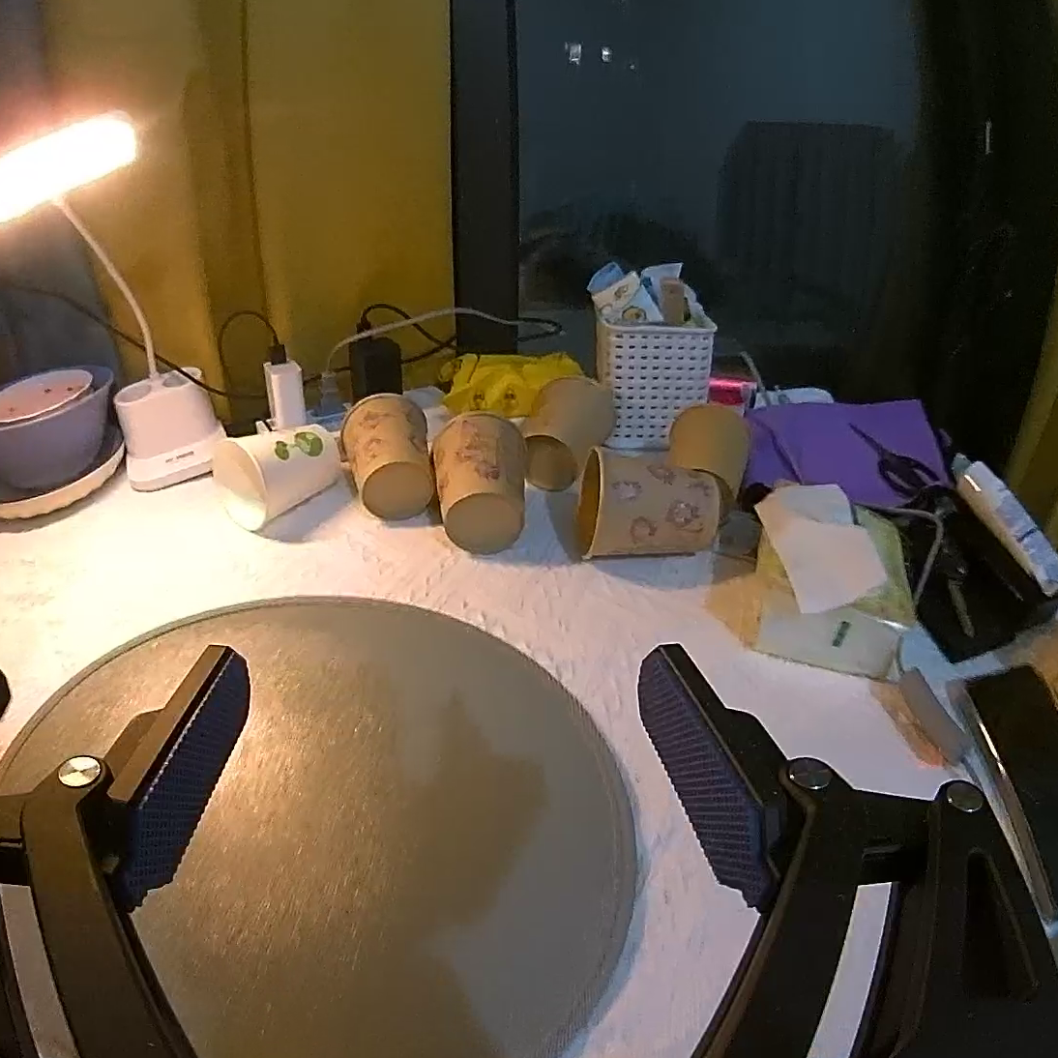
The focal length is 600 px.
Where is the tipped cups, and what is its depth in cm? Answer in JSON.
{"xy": [484, 475], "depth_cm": 38.0}
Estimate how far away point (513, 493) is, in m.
0.377
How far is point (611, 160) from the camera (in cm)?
56.4
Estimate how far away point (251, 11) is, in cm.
35.5
